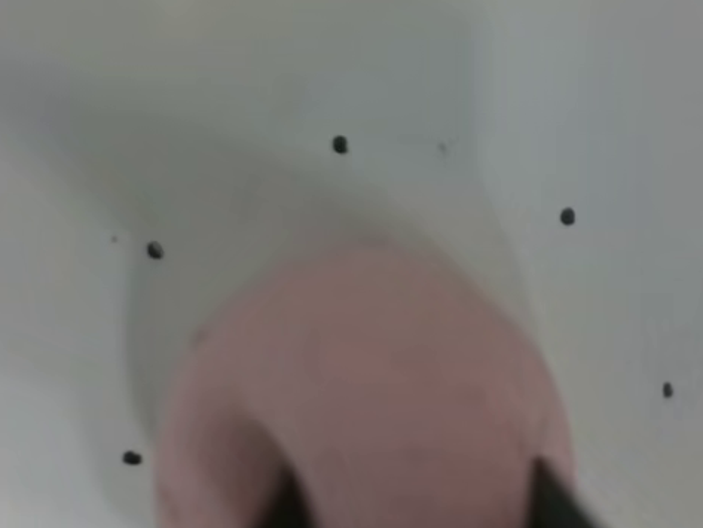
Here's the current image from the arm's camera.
**Question:** Tell me how far it is between the spot at (37,380) and the spot at (458,271).
A: 6.9 centimetres B: 4.5 centimetres
**Answer:** A

**Question:** What's the camera depth reading for the spot at (507,222)?
A: 13.4 centimetres B: 8.0 centimetres C: 4.7 centimetres D: 22.6 centimetres
**Answer:** A

**Question:** Depth reading at the spot at (547,307)?
A: 13.9 centimetres B: 9.6 centimetres C: 6.6 centimetres
**Answer:** A

**Question:** How far away from the viewer does the spot at (152,122) sit?
A: 28.6 centimetres B: 13.0 centimetres
**Answer:** B

**Question:** distance from camera to the spot at (660,509)?
A: 23.8 centimetres B: 15.4 centimetres C: 36.7 centimetres
**Answer:** B

